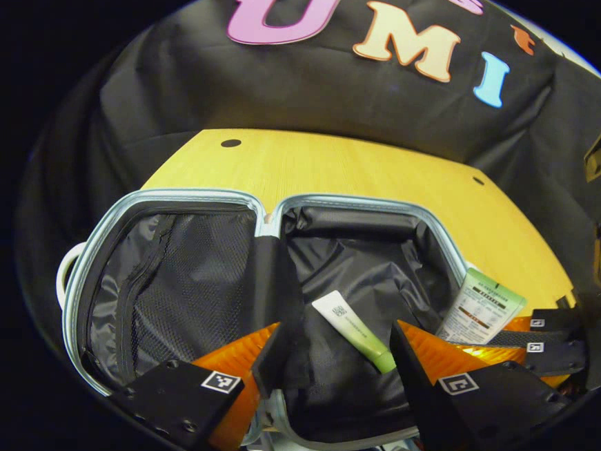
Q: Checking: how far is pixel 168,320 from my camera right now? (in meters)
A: 0.161 metres
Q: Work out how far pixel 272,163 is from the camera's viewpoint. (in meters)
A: 0.475 metres
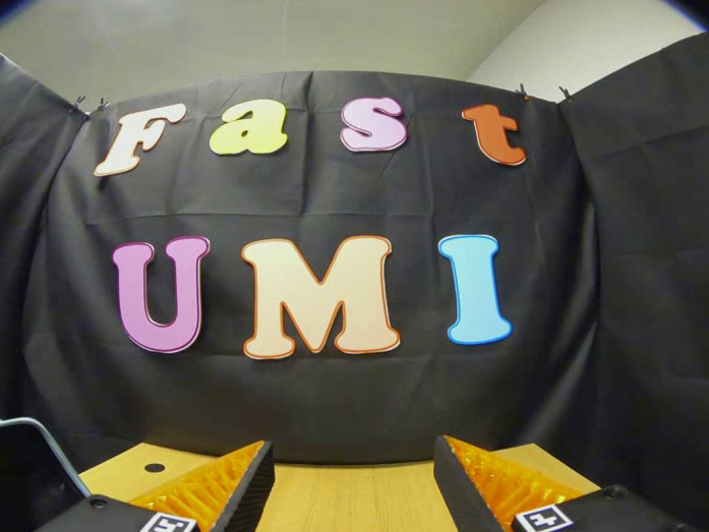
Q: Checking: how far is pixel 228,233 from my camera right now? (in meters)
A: 0.739 metres
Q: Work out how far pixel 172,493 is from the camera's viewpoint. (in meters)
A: 0.075 metres
